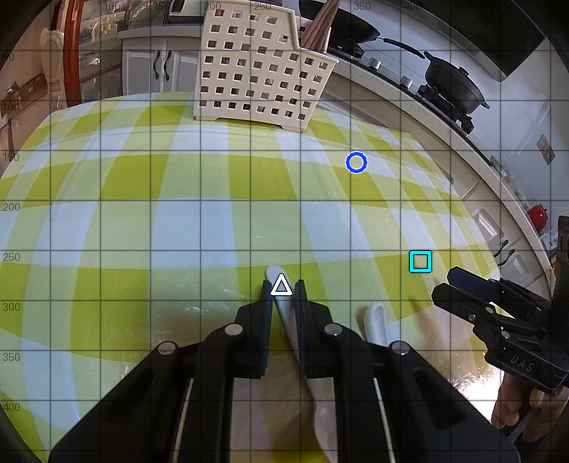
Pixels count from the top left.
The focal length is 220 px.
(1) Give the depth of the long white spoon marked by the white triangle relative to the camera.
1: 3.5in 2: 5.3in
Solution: 2
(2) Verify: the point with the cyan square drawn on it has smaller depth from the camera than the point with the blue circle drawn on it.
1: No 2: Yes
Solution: 2
